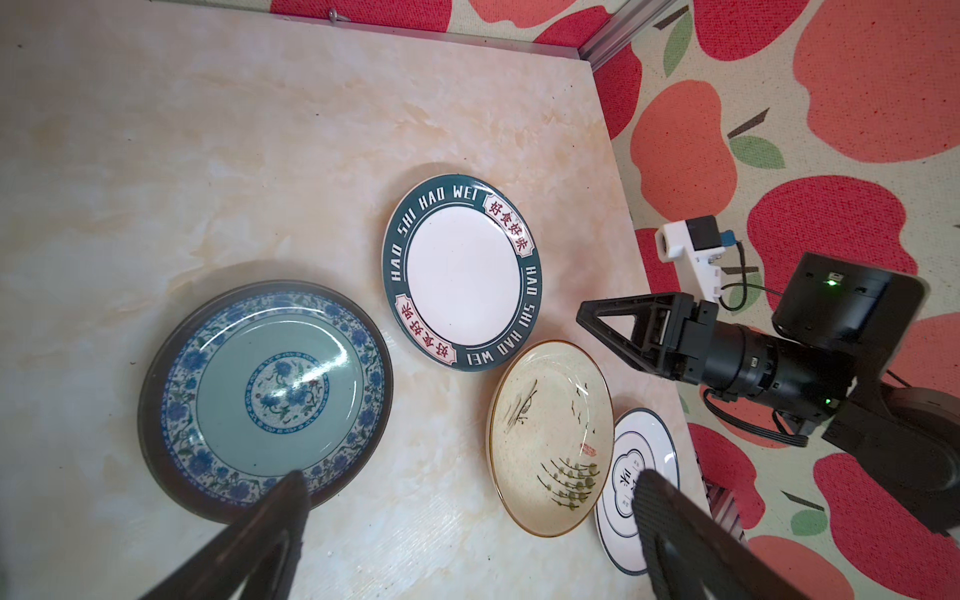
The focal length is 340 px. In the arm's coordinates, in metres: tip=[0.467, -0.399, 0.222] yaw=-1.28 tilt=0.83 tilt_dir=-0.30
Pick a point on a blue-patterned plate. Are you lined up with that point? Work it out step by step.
Blue-patterned plate: pixel (265, 395)
Where the gripper would land if it went straight down: (334, 411)
Offset right in the picture ~ -0.046 m
Offset up in the picture ~ 0.013 m
Picture right, in the arm's axes = (cos(yaw), sin(yaw)) = (cos(-1.28), sin(-1.28)) = (0.287, -0.958)
Picture up, in the arm's axes = (-sin(yaw), cos(yaw)) = (0.958, 0.287)
Move = offset right * picture right + offset up * picture up = -0.046 * (0.287, -0.958) + 0.013 * (0.958, 0.287) = (-0.001, 0.048) m
Goal = tip + move = (0.467, -0.399) + (-0.001, 0.048) = (0.466, -0.351) m
Distance to move = sqrt((-0.001)**2 + 0.048**2) = 0.048 m
Lined up (within 0.02 m)? 0.048 >= 0.02, so no
